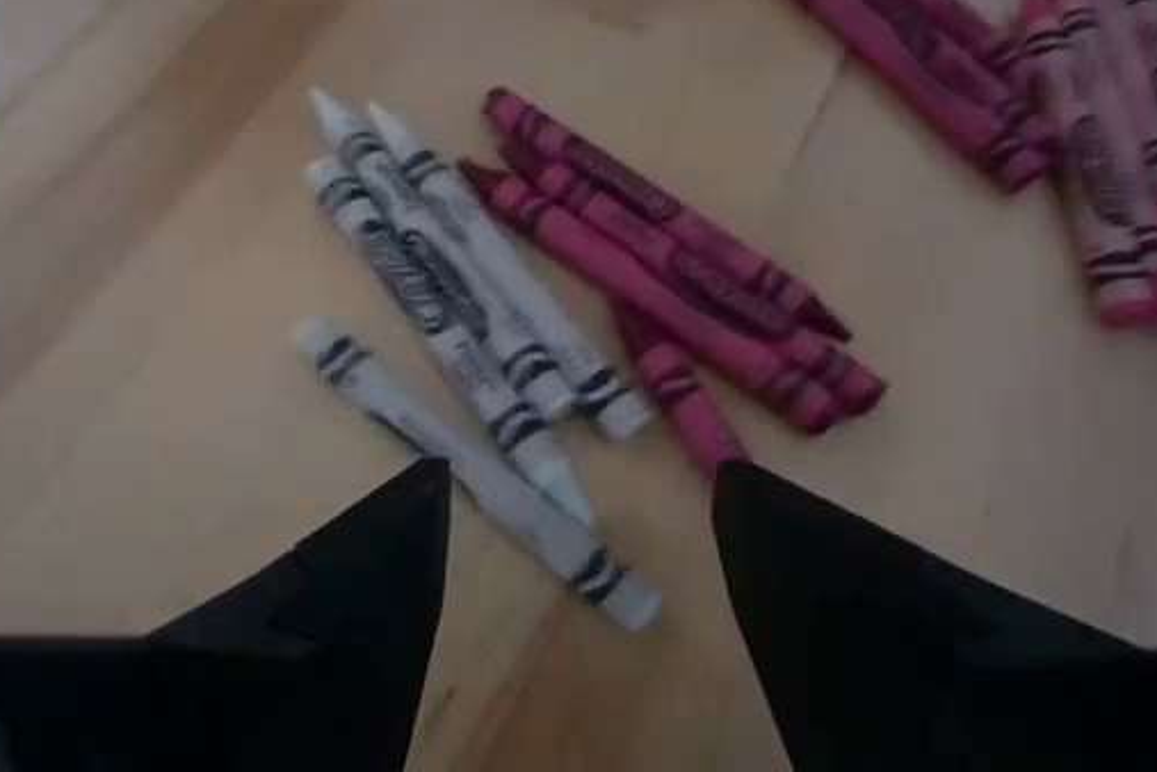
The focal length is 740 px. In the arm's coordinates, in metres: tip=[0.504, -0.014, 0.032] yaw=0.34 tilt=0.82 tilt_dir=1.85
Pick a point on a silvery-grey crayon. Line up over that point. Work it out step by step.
Silvery-grey crayon: pixel (528, 519)
Where the gripper would land: (573, 533)
Gap right in the picture ≈ -0.008 m
Gap up in the picture ≈ 0.002 m
Picture right, in the arm's axes = (cos(yaw), sin(yaw)) = (cos(0.34), sin(0.34)) = (0.943, 0.333)
Picture up, in the arm's axes = (-sin(yaw), cos(yaw)) = (-0.333, 0.943)
Move = gap right * picture right + gap up * picture up = -0.008 * (0.943, 0.333) + 0.002 * (-0.333, 0.943) = (-0.008, -0.001) m
Goal = tip + move = (0.504, -0.014) + (-0.008, -0.001) = (0.496, -0.015) m
Length of the move = sqrt((-0.008)^2 + (-0.001)^2) = 0.008 m
Lined up already (within 0.02 m)? 0.008 < 0.02, so yes
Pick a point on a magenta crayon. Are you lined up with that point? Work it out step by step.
Magenta crayon: pixel (772, 380)
Where the gripper would land: (573, 533)
Gap right in the picture ≈ 0.038 m
Gap up in the picture ≈ 0.028 m
Picture right, in the arm's axes = (cos(yaw), sin(yaw)) = (cos(0.34), sin(0.34)) = (0.943, 0.333)
Picture up, in the arm's axes = (-sin(yaw), cos(yaw)) = (-0.333, 0.943)
Move = gap right * picture right + gap up * picture up = 0.038 * (0.943, 0.333) + 0.028 * (-0.333, 0.943) = (0.027, 0.039) m
Goal = tip + move = (0.504, -0.014) + (0.027, 0.039) = (0.531, 0.025) m
Length of the move = sqrt(0.027^2 + 0.039^2) = 0.047 m
Lined up (within 0.02 m)? 0.047 >= 0.02, so no
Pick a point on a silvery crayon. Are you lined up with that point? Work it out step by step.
Silvery crayon: pixel (610, 403)
Where the gripper would land: (573, 533)
Gap right in the picture ≈ 0.008 m
Gap up in the picture ≈ 0.023 m
Picture right, in the arm's axes = (cos(yaw), sin(yaw)) = (cos(0.34), sin(0.34)) = (0.943, 0.333)
Picture up, in the arm's axes = (-sin(yaw), cos(yaw)) = (-0.333, 0.943)
Move = gap right * picture right + gap up * picture up = 0.008 * (0.943, 0.333) + 0.023 * (-0.333, 0.943) = (0.000, 0.024) m
Goal = tip + move = (0.504, -0.014) + (0.000, 0.024) = (0.504, 0.010) m
Length of the move = sqrt(0.000^2 + 0.024^2) = 0.024 m
Lined up (within 0.02 m)? 0.024 >= 0.02, so no
